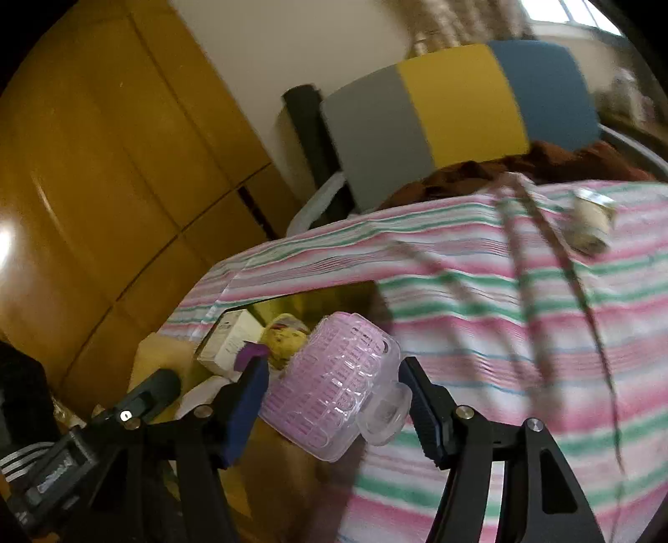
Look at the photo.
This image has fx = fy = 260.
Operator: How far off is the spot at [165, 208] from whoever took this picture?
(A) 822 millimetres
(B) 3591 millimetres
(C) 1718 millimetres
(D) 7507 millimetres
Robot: (A)
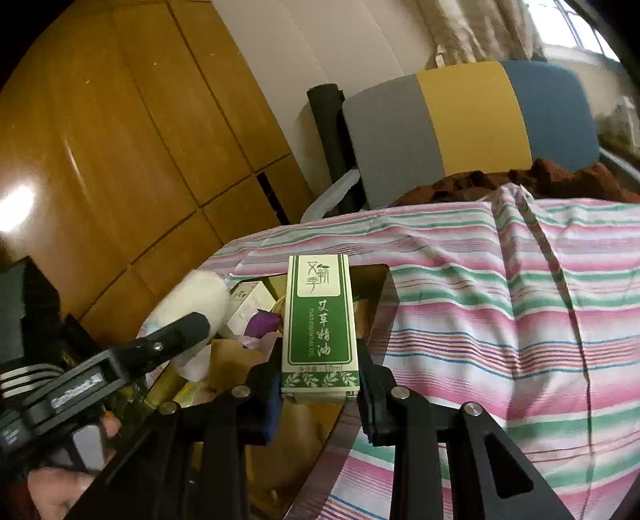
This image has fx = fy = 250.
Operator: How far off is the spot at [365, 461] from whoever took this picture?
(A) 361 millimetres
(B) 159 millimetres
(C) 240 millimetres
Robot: (B)
